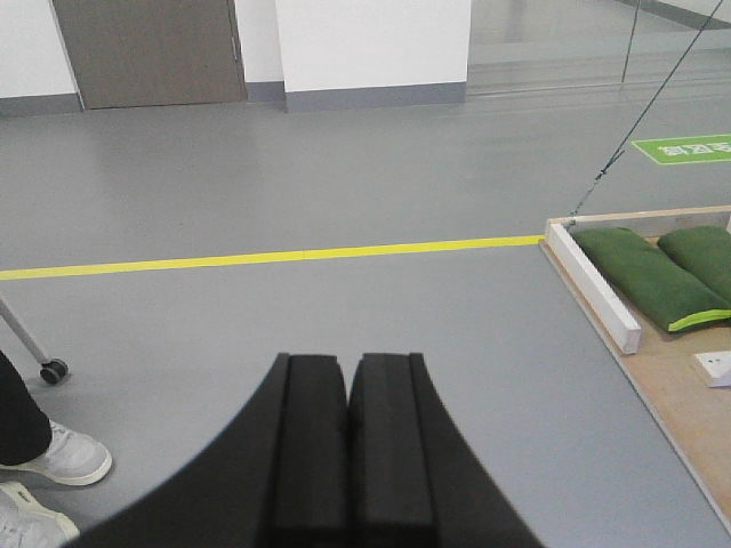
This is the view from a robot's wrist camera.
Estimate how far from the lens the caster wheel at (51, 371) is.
The caster wheel at (51, 371) sits about 1.34 meters away.
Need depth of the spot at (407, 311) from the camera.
It's 1.52 meters away.
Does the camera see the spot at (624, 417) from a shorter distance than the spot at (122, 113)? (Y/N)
Y
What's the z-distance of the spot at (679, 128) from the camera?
About 2.52 meters.
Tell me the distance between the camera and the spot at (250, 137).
It's 2.69 meters away.
